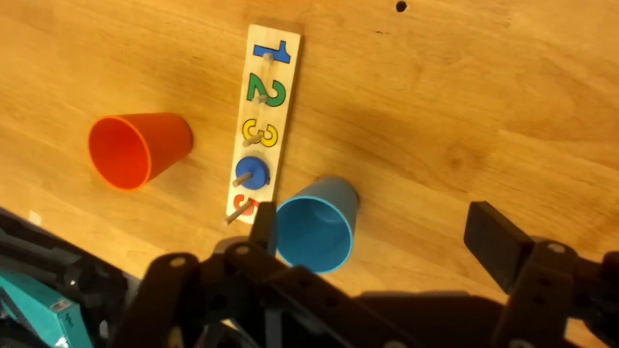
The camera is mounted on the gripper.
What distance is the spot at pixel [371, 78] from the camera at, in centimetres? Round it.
34 centimetres
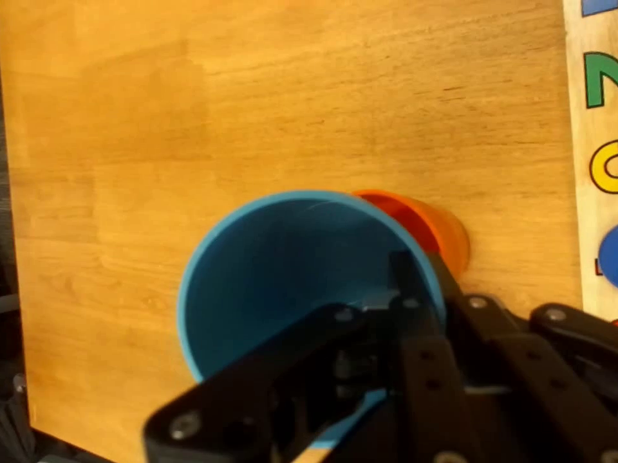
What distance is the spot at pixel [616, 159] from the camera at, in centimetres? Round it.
23 centimetres
